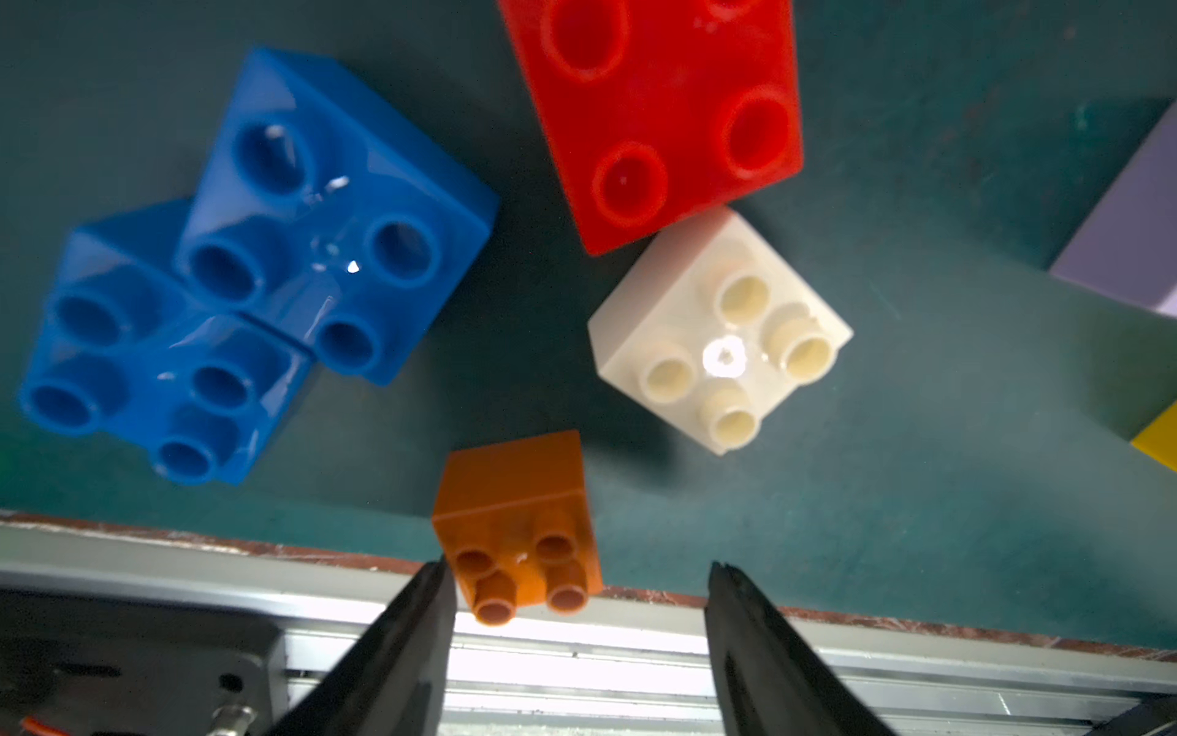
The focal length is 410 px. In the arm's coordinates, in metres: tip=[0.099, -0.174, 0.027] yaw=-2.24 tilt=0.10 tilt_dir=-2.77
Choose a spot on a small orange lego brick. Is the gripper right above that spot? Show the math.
Small orange lego brick: at (512, 522)
Going straight down, the gripper lands at: (582, 591)
Error right in the image ≈ -0.014 m
Error up in the image ≈ 0.024 m
Image right, in the arm's axes = (cos(yaw), sin(yaw)) = (cos(-2.24), sin(-2.24)) = (-0.620, -0.784)
Image up, in the arm's axes = (-sin(yaw), cos(yaw)) = (0.784, -0.620)
Move = error right × image right + error up × image up = -0.014 × (-0.620, -0.784) + 0.024 × (0.784, -0.620) = (0.027, -0.004) m
New position = tip + move = (0.099, -0.174) + (0.027, -0.004) = (0.126, -0.178) m
Distance to move = √(0.027² + (-0.004)²) = 0.027 m
Lined up (within 0.02 m)? 0.027 ≥ 0.02, so no
